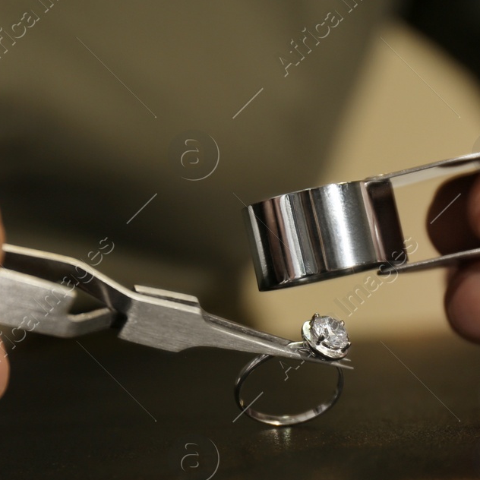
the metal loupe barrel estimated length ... 0.030 metres
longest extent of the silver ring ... 0.025 metres
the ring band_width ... 0.021 metres
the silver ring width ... 0.017 metres
